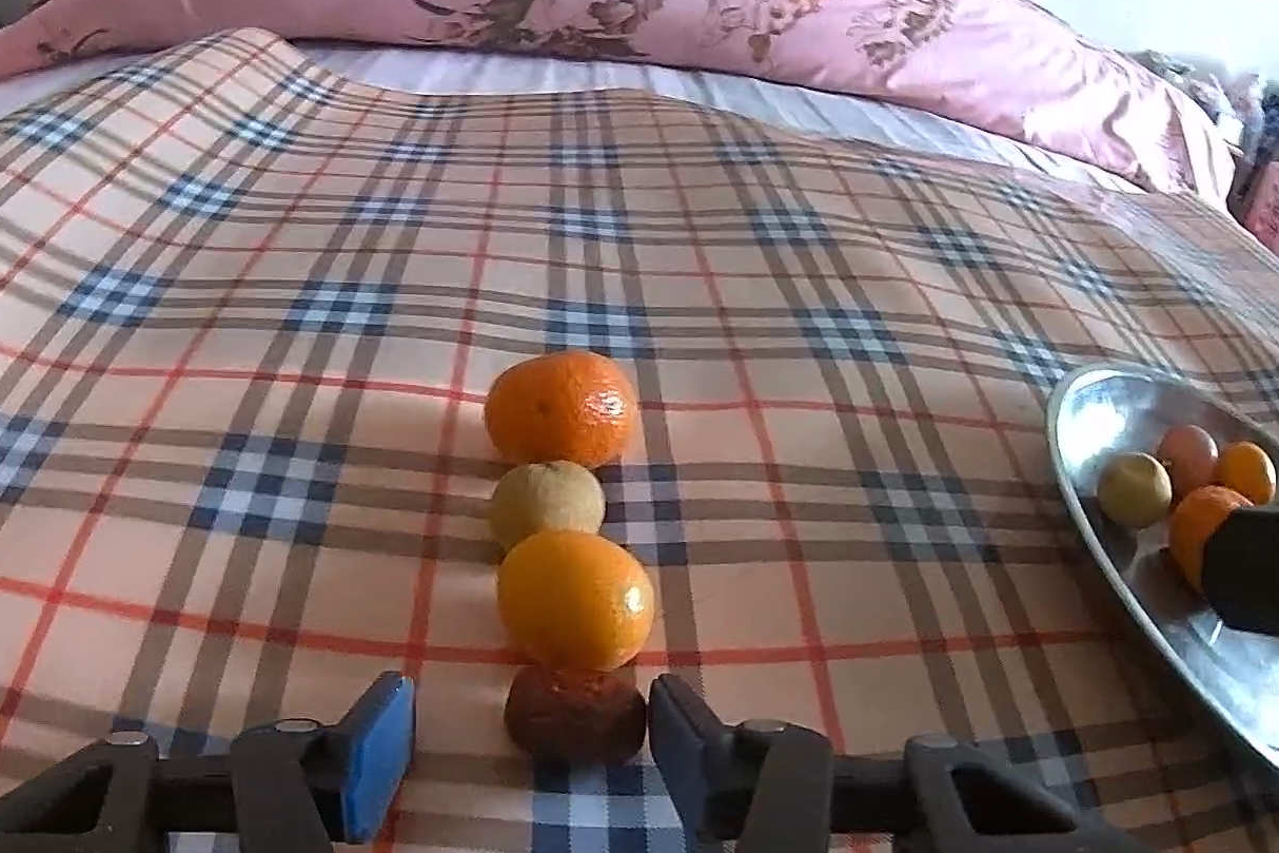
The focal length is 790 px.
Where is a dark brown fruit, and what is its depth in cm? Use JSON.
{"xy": [575, 717], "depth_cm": 15.8}
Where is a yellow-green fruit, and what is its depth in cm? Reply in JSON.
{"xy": [549, 504], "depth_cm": 19.4}
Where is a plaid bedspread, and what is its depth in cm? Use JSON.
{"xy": [164, 362], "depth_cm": 25.6}
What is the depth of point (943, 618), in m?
0.196
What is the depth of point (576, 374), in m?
0.214
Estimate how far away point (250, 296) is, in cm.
29.3
